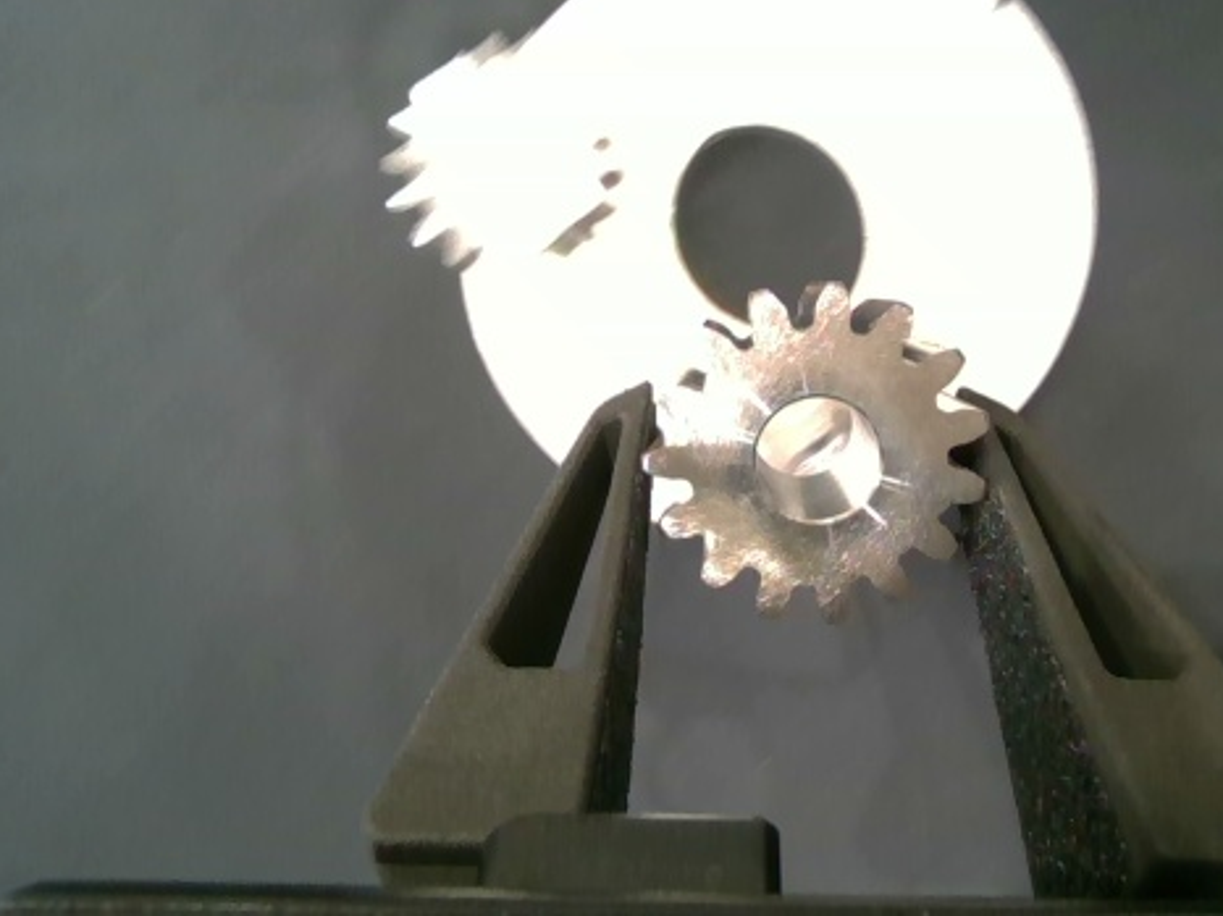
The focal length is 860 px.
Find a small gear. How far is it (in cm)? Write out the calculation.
Pixel: (849, 486)
Edge pixels: (759, 570), (891, 305)
Span in the image = sqrt((891 - 759)**2 + (570 - 305)**2) = 296 px
Real span ~ 3.6 cm
Distance from the camera = focal length * real span / span in the image = 860 * 3.6 / 296 = 10.5 cm
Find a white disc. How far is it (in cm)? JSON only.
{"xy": [883, 64], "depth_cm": 19.1}
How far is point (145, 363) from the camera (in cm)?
21.7
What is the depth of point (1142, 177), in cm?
19.2
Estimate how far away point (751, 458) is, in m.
0.104
